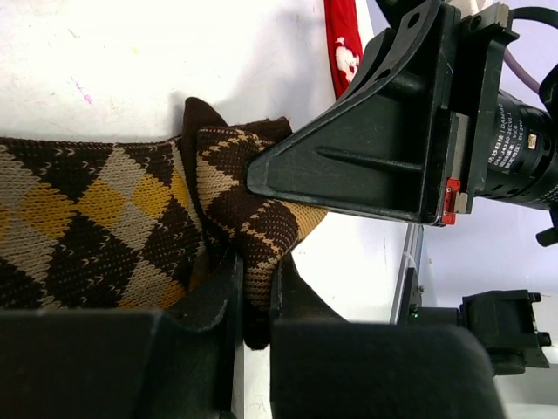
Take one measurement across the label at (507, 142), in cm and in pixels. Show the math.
Physical size ≈ 2.8 cm
Opposite edges: (502, 171), (512, 114)
Apparent size = √((512 − 502)² + (171 − 114)²) = 58 px
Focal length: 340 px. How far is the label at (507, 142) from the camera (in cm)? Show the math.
Depth = focal length × physical size / apparent size = 340 × 2.8 / 58 = 16.4 cm
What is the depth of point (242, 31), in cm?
19.9
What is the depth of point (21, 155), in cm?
9.1
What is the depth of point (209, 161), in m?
0.133
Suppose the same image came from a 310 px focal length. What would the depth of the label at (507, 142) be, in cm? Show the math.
Depth = focal length × physical size / apparent size = 310 × 2.8 / 58 = 15.0 cm
